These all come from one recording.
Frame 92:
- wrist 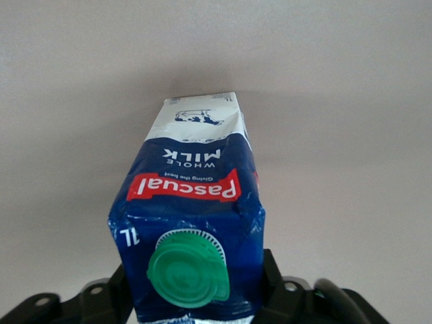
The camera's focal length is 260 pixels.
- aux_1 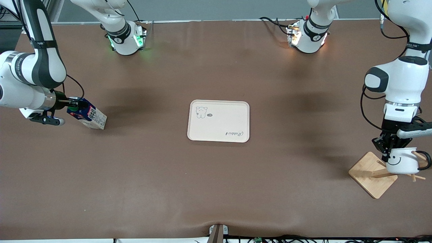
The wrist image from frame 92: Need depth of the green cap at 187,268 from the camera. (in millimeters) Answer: 105
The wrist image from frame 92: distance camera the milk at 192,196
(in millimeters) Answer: 116
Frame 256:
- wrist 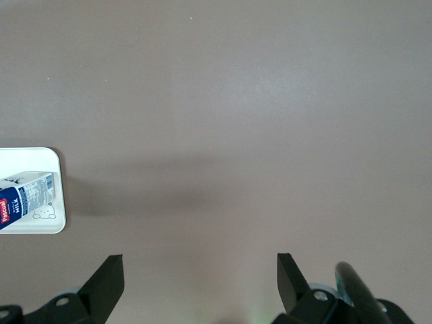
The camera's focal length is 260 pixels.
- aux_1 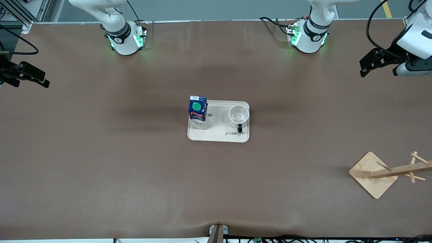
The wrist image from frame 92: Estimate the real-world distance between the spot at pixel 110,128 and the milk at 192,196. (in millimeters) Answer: 214
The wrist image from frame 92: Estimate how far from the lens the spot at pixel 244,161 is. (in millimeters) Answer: 143
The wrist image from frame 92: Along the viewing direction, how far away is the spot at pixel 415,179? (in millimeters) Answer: 322
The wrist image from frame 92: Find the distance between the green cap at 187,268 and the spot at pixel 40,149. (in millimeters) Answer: 284
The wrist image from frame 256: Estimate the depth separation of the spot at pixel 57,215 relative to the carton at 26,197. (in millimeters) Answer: 106
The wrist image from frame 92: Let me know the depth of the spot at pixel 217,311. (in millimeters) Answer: 118
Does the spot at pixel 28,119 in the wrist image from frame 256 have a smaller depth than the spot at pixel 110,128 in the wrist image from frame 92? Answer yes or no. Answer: No
